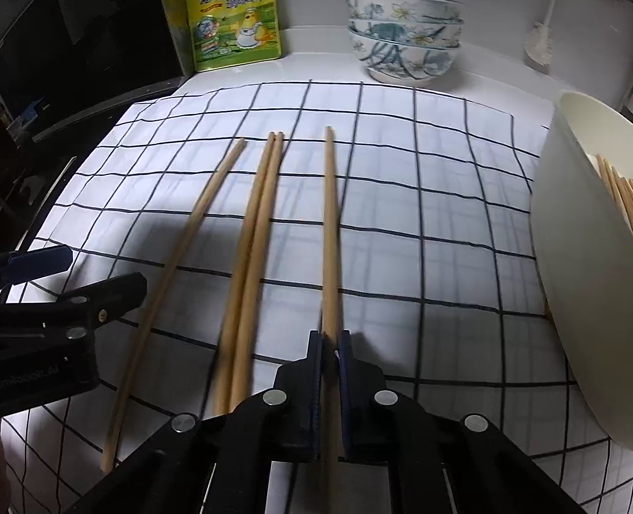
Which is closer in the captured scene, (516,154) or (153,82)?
(516,154)

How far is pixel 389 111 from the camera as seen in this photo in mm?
215

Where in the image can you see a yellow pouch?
(232, 17)

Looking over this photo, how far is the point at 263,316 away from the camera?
0.136 m

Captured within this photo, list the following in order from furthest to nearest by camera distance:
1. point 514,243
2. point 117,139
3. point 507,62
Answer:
1. point 507,62
2. point 117,139
3. point 514,243

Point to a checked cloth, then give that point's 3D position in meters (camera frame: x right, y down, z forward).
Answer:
(444, 181), at (0.086, -0.053, 0.178)

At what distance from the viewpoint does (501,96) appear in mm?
266

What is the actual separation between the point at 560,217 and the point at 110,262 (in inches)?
10.45

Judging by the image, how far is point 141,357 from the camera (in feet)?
0.416

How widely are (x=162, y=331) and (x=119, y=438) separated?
6.7 cm

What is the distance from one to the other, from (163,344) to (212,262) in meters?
0.053

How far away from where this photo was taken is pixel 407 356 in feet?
0.399

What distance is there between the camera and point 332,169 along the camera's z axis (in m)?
0.185

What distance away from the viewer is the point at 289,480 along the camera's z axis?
94mm

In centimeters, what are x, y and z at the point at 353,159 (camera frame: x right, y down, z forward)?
(2.5, -6.7, 19.1)

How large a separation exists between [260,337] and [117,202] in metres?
0.169

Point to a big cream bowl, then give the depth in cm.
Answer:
(575, 284), 9.1 cm

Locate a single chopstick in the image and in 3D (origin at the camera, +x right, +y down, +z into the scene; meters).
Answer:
(332, 246), at (0.008, -0.005, 0.153)

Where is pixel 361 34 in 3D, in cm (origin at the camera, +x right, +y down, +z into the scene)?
(4.0, -21.6, 21.4)

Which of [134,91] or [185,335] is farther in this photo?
[134,91]

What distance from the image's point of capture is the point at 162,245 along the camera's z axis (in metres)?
0.164
